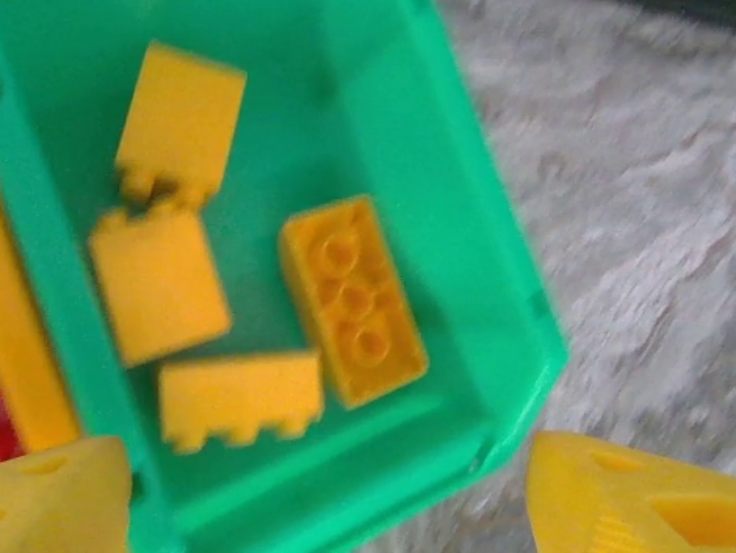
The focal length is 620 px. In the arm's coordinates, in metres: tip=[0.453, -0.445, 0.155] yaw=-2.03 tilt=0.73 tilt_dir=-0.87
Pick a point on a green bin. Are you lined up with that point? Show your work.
Green bin: pixel (483, 229)
Going straight down, the gripper lands at: (219, 421)
Error right in the image ≈ 0.064 m
Error up in the image ≈ 0.053 m
Image right, in the arm's axes = (cos(yaw), sin(yaw)) = (cos(-2.03), sin(-2.03)) = (-0.443, -0.896)
Image up, in the arm's axes = (-sin(yaw), cos(yaw)) = (0.896, -0.443)
Move = error right · image right + error up · image up = 0.064 · (-0.443, -0.896) + 0.053 · (0.896, -0.443) = (0.019, -0.081) m
New position = tip + move = (0.453, -0.445) + (0.019, -0.081) = (0.472, -0.526) m
Length of the move = √(0.019² + (-0.081)²) = 0.083 m
Lined up (within 0.02 m)? 0.083 ≥ 0.02, so no
